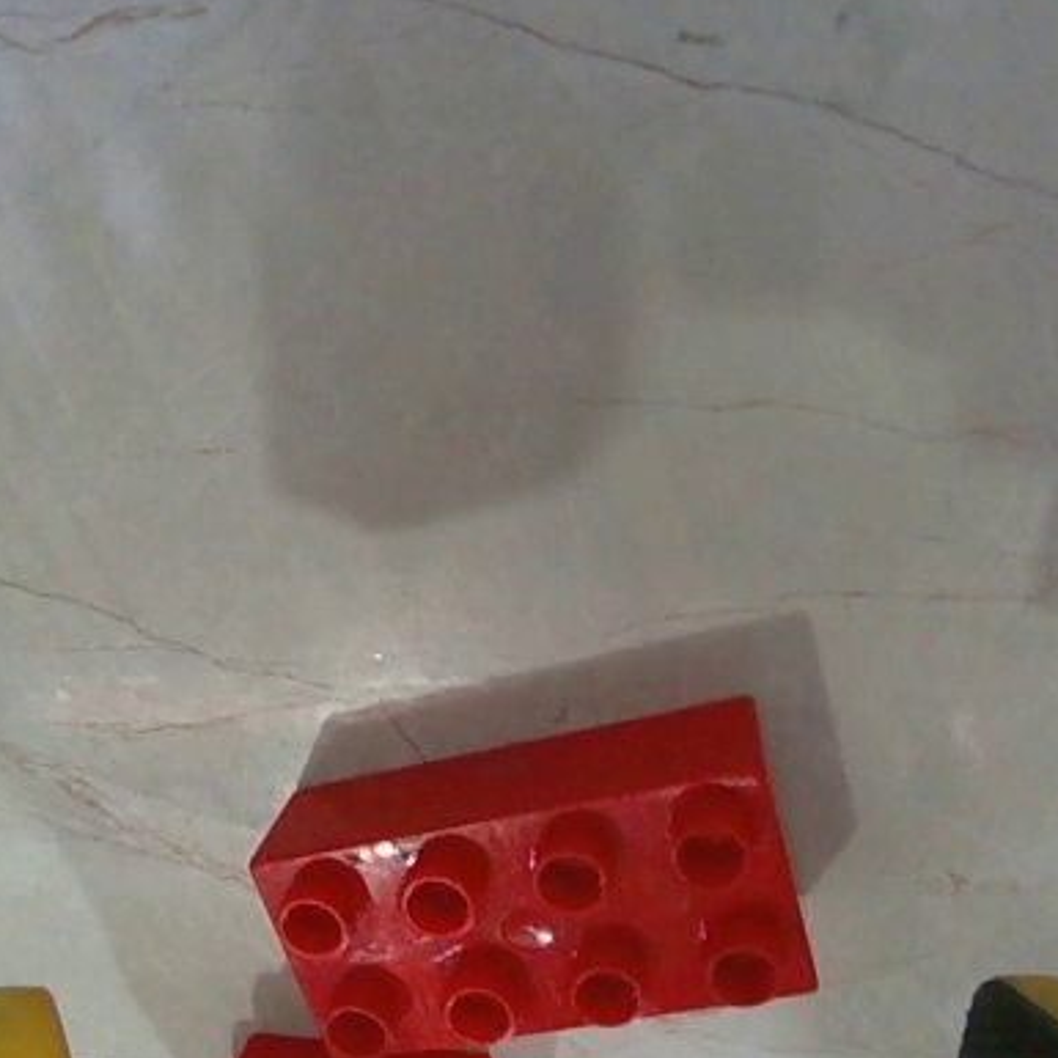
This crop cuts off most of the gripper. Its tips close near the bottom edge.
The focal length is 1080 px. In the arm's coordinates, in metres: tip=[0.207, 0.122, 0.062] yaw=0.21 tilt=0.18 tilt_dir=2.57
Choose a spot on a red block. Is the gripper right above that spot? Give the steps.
Red block: pixel (594, 878)
Going straight down, the gripper lands at: (551, 847)
Offset right in the image ≈ 0.005 m
Offset up in the image ≈ -0.005 m
Image right, in the arm's axes = (cos(yaw), sin(yaw)) = (cos(0.21), sin(0.21)) = (0.978, 0.208)
Image up, in the arm's axes = (-sin(yaw), cos(yaw)) = (-0.208, 0.978)
Move = offset right * image right + offset up * image up = 0.005 * (0.978, 0.208) + (-0.005) * (-0.208, 0.978) = (0.006, -0.004) m
New position = tip + move = (0.207, 0.122) + (0.006, -0.004) = (0.213, 0.118) m
Distance to move = sqrt(0.006^2 + (-0.004)^2) = 0.007 m
Lined up (within 0.02 m)? 0.007 < 0.02, so yes
